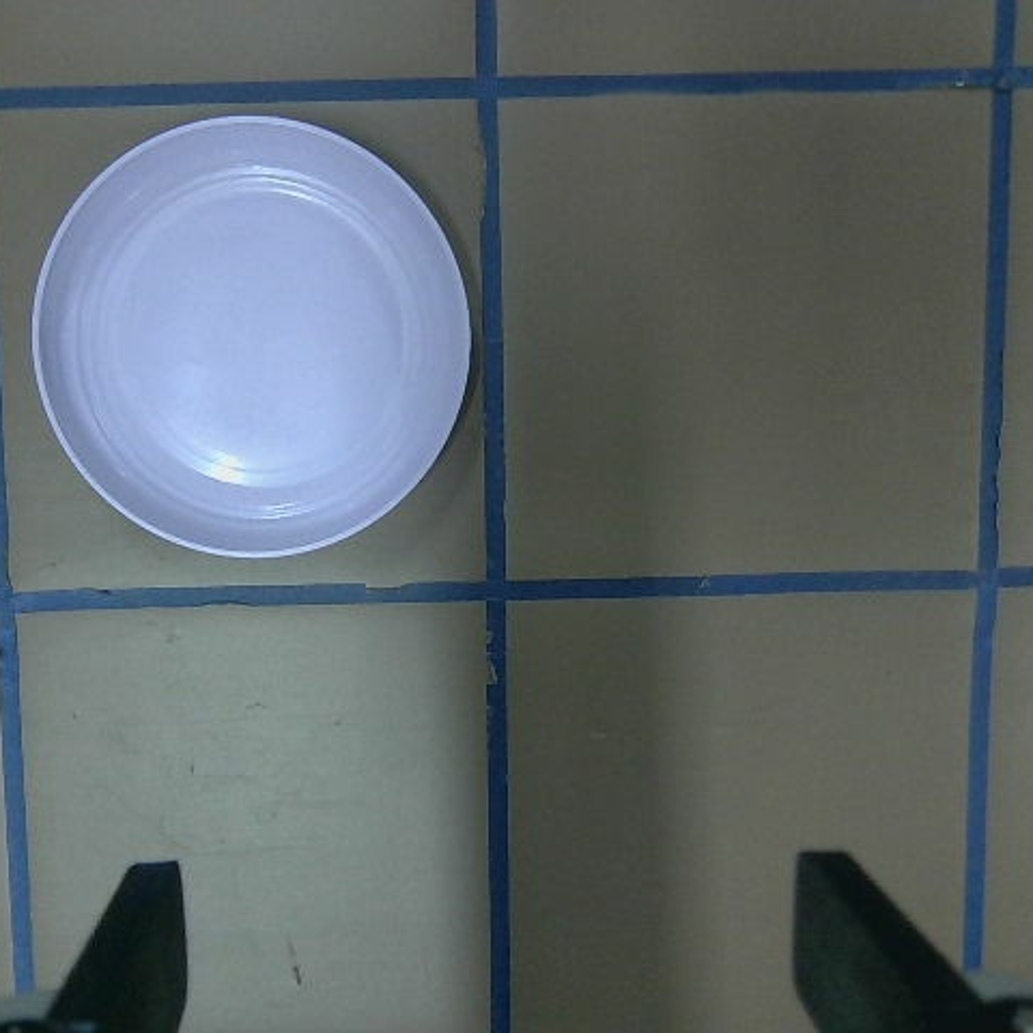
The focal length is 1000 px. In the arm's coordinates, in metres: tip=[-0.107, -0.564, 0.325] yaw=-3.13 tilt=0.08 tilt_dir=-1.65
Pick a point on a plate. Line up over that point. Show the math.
Plate: pixel (255, 332)
Spot straight below the gripper: (433, 611)
Error right in the picture ≈ -0.082 m
Error up in the picture ≈ 0.138 m
Picture right, in the arm's axes = (cos(yaw), sin(yaw)) = (cos(-3.13), sin(-3.13)) = (-1.000, -0.012)
Picture up, in the arm's axes = (-sin(yaw), cos(yaw)) = (0.012, -1.000)
Move = error right × picture right + error up × picture up = -0.082 × (-1.000, -0.012) + 0.138 × (0.012, -1.000) = (0.084, -0.137) m
New position = tip + move = (-0.107, -0.564) + (0.084, -0.137) = (-0.023, -0.701) m
Length of the move = √(0.084² + (-0.137)²) = 0.161 m
Lined up before the move (within 0.02 m)? 0.161 ≥ 0.02, so no
